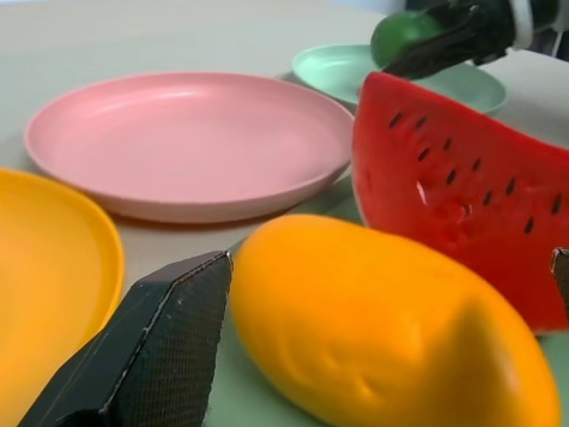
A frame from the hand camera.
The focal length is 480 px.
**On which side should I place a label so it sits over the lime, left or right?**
Right

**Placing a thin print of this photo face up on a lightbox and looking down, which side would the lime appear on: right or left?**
Right

